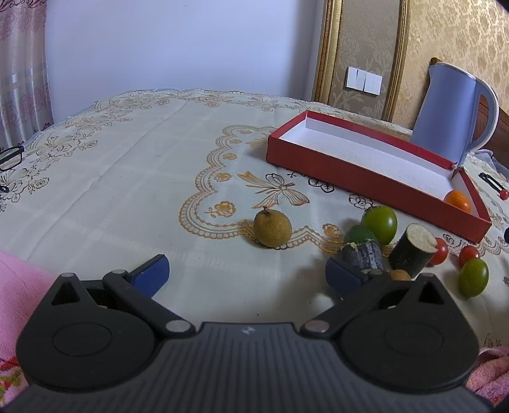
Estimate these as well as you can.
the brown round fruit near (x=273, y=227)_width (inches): 1.1
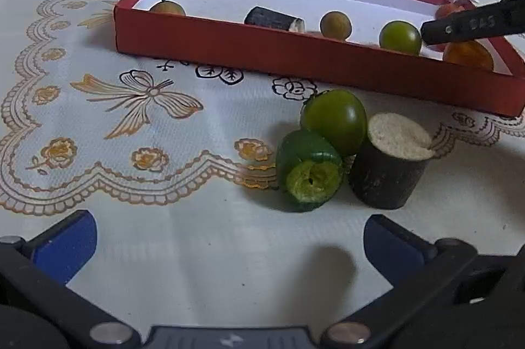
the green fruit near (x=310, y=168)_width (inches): 1.1
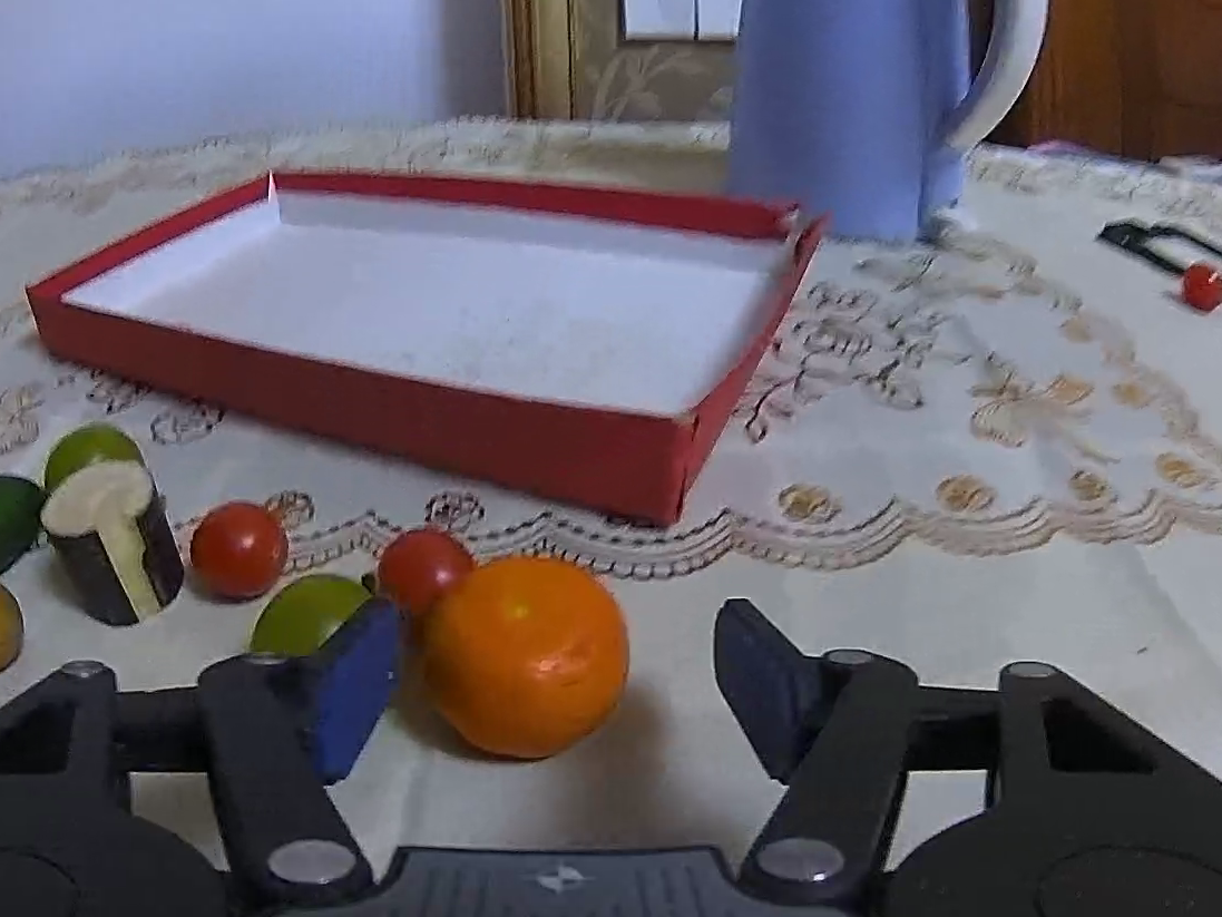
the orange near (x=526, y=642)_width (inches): 1.7
